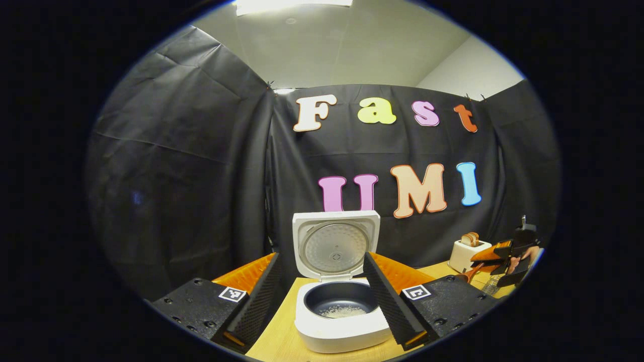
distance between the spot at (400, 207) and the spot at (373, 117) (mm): 586
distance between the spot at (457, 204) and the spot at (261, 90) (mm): 1408
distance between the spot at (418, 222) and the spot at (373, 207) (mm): 271
